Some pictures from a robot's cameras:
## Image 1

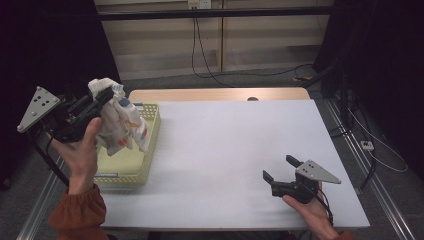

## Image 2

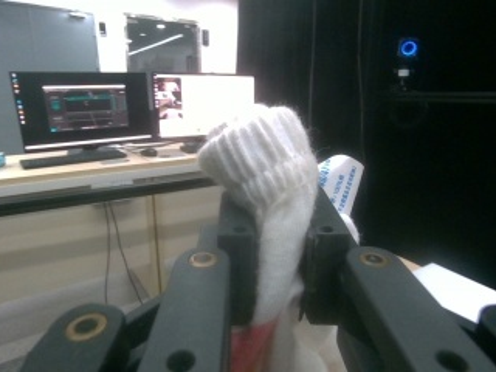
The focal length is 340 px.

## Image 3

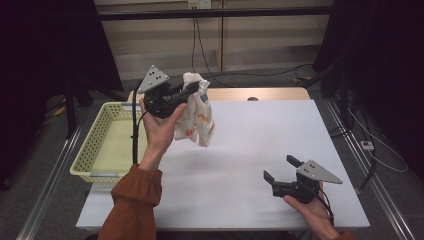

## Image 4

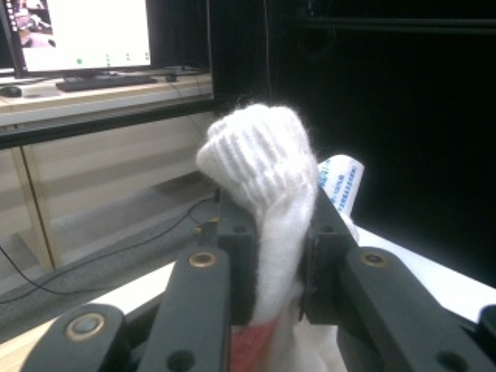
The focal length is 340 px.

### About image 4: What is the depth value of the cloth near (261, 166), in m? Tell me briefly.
Its depth is about 0.084 m.

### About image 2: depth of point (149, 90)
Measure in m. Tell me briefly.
Close to 1.733 m.

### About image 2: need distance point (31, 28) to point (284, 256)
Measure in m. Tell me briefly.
It's about 4.428 m.

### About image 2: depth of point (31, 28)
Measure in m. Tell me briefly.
Close to 3.469 m.

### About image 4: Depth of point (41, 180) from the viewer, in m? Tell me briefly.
Estimated at 1.315 m.

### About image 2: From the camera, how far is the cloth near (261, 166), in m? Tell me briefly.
0.083 m from the camera.

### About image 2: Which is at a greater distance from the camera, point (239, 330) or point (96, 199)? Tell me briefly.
Point (96, 199), it's more distant.

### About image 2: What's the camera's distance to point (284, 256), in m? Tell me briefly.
It's 0.083 m away.

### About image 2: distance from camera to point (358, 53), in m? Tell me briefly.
Estimated at 1.503 m.

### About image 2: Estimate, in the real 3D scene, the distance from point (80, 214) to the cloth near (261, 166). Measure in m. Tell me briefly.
Around 1.452 m, point to point.

